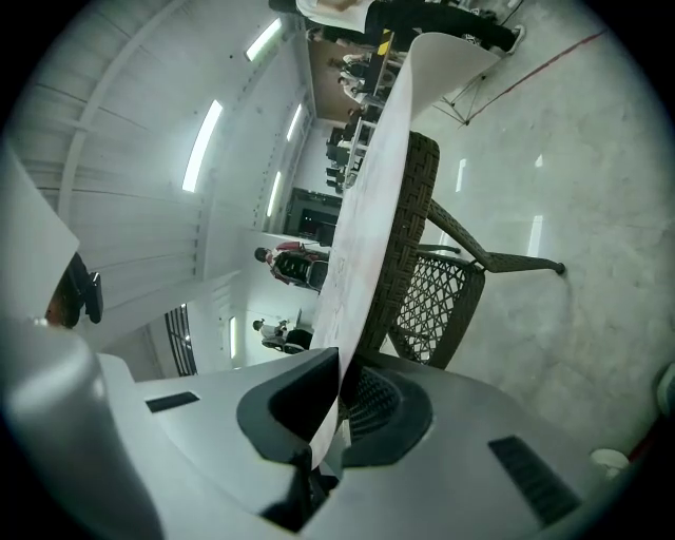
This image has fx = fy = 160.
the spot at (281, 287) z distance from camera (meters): 3.49
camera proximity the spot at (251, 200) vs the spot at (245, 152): spot at (245, 152)
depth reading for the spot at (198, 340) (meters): 2.46
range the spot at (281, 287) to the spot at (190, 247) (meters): 1.98
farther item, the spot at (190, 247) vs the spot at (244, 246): spot at (244, 246)
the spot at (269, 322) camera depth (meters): 3.60
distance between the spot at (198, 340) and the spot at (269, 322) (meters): 1.62
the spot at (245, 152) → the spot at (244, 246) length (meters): 2.06
